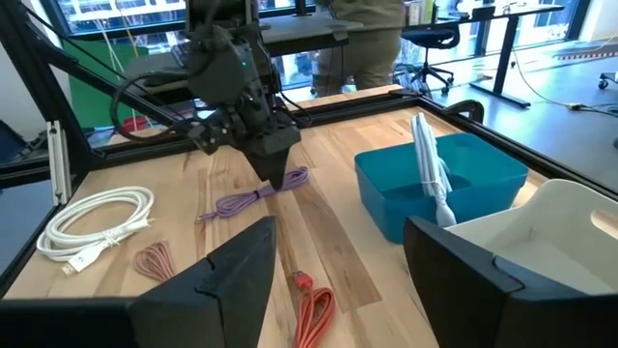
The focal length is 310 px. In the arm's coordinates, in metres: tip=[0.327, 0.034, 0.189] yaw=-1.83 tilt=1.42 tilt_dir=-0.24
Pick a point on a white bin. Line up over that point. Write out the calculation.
White bin: pixel (544, 235)
Spot straight below the gripper: below the image
Gap right in the image ~ 0.221 m
Gap up in the image ~ 0.183 m
Image right, in the arm's axes = (cos(yaw), sin(yaw)) = (cos(-1.83), sin(-1.83)) = (-0.256, -0.967)
Image up, in the arm's axes = (-sin(yaw), cos(yaw)) = (0.967, -0.256)
Move = gap right * image right + gap up * image up = 0.221 * (-0.256, -0.967) + 0.183 * (0.967, -0.256) = (0.120, -0.261) m
Goal = tip + move = (0.327, 0.034) + (0.120, -0.261) = (0.447, -0.227) m
Length of the move = sqrt(0.120**2 + (-0.261)**2) = 0.287 m
Lined up already (within 0.02 m)? 0.287 >= 0.02, so no
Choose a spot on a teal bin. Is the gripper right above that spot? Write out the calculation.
Teal bin: pixel (488, 194)
Spot straight below the gripper: below the image
Gap right in the image ~ 0.170 m
Gap up in the image ~ 0.218 m
Image right, in the arm's axes = (cos(yaw), sin(yaw)) = (cos(-1.83), sin(-1.83)) = (-0.256, -0.967)
Image up, in the arm's axes = (-sin(yaw), cos(yaw)) = (0.967, -0.256)
Move = gap right * image right + gap up * image up = 0.170 * (-0.256, -0.967) + 0.218 * (0.967, -0.256) = (0.167, -0.220) m
Goal = tip + move = (0.327, 0.034) + (0.167, -0.220) = (0.494, -0.186) m
Length of the move = sqrt(0.167**2 + (-0.220)**2) = 0.276 m
Lined up (within 0.02 m)? 0.276 >= 0.02, so no
